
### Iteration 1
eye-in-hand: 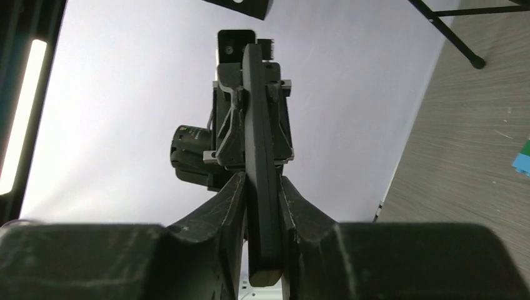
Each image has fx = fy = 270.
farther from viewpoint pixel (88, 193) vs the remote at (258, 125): pixel (88, 193)
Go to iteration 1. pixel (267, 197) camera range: 11.5 cm

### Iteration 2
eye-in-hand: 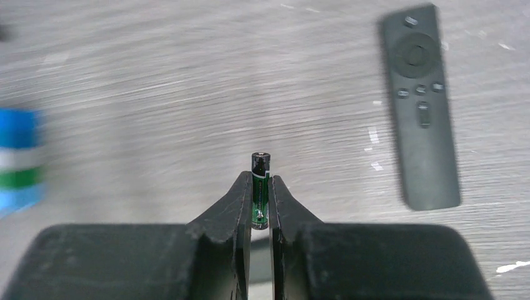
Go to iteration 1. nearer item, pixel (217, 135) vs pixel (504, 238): pixel (217, 135)

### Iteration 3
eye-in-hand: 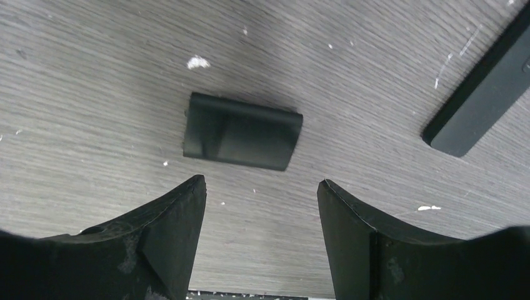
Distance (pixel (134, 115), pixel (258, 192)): 9.3 cm
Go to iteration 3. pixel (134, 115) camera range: 13.8 cm
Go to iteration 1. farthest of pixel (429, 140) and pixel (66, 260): pixel (429, 140)
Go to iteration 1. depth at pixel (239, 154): 21.0 cm
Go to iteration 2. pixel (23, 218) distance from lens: 29.7 cm
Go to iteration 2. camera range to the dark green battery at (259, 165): 14.0 cm
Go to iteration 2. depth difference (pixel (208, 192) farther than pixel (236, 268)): 17.7 cm
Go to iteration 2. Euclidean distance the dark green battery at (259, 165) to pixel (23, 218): 31.6 cm
